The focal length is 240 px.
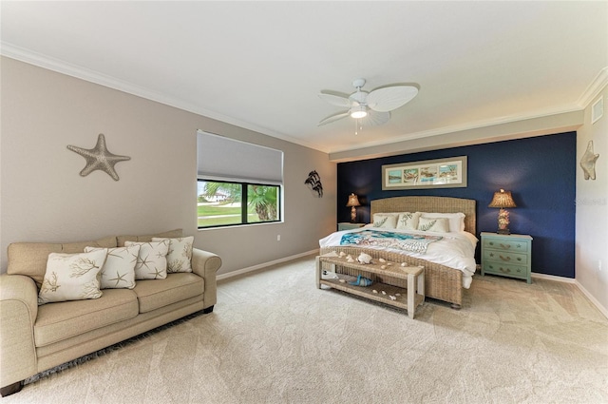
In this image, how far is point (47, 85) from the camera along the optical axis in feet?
7.71

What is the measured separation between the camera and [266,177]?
14.9 ft

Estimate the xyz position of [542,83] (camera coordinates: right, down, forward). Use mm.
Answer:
(2697, -1340, 2699)

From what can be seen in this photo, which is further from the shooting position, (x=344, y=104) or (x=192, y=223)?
(x=192, y=223)

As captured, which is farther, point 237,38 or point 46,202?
point 46,202

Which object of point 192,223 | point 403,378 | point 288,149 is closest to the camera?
point 403,378

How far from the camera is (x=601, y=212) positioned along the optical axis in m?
2.73

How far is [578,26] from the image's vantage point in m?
1.83

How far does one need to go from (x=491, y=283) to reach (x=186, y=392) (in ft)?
13.5

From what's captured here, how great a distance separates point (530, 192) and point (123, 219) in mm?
5974

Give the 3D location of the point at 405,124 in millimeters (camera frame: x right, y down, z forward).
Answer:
(1727, -1330, 4082)

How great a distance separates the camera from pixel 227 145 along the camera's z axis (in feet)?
12.9

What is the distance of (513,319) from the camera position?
249cm

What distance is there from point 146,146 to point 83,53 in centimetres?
105

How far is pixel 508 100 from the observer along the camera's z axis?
10.3ft

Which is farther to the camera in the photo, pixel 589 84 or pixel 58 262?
pixel 589 84

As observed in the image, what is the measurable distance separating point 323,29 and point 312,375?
2.63 metres

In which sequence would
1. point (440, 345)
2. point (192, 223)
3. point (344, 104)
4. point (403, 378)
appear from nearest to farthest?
point (403, 378) → point (440, 345) → point (344, 104) → point (192, 223)

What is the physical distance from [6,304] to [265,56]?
8.68 feet

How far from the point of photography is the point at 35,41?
6.79 ft

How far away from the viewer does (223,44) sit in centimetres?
207

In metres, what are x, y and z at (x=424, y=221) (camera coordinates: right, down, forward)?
(2.20, 0.35, 4.37)

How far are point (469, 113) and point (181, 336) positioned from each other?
4689 mm
